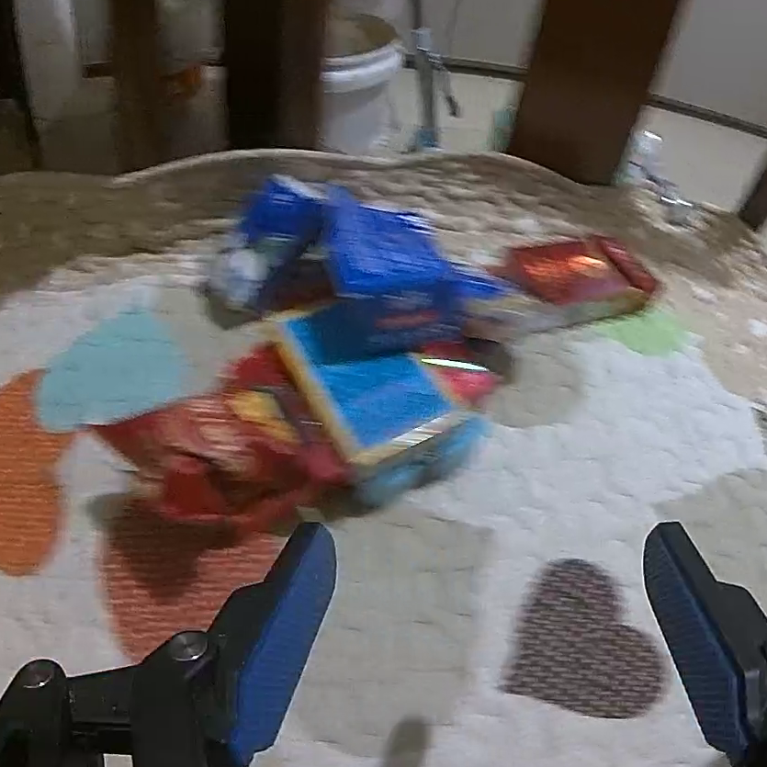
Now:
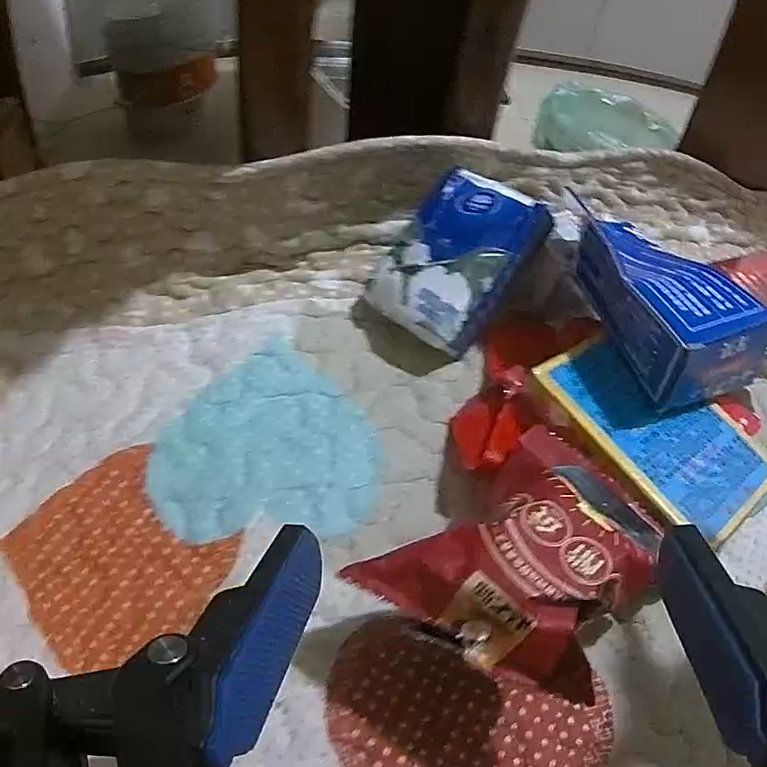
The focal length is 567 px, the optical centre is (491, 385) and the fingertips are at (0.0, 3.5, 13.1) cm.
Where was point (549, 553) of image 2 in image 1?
[190, 424]
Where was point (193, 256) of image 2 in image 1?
[96, 242]
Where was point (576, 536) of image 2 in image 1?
[219, 418]
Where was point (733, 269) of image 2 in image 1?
[536, 254]
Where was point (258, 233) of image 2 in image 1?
[139, 225]
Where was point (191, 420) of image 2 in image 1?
[72, 354]
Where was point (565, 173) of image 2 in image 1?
[380, 174]
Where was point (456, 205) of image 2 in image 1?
[264, 201]
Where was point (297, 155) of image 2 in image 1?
[157, 168]
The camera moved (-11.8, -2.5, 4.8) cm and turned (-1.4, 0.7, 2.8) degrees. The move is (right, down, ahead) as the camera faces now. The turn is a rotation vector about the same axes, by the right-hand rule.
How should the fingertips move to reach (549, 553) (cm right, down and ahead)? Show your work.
Same point in image 1: (190, 424)
Lens distortion: too large to triangulate
Depth by eye ≈ 12.5 cm
Right of the camera = (x - centre x) × depth / focal length = (549 - 491) × 12.5 / 567 = 1.3 cm
Down from the camera = (y - centre y) × depth / focal length = (553 - 385) × 12.5 / 567 = 3.7 cm
Offset = (right, down, depth) - fingertips = (1.3, 3.7, 12.5) - (0.0, 3.5, 13.1) = (1.3, 0.2, -0.6) cm
Between the fingers? yes
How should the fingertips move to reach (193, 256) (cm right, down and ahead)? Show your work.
Same point in image 1: (96, 242)
Lens distortion: too large to triangulate
Depth by eye ≈ 23.2 cm
Right of the camera ≈ -13.8 cm
Down from the camera ≈ -6.0 cm
Offset = (right, down, depth) - fingertips = (-13.8, -6.0, 23.2) - (0.0, 3.5, 13.1) = (-13.8, -9.5, 10.1) cm
Between the fingers? no
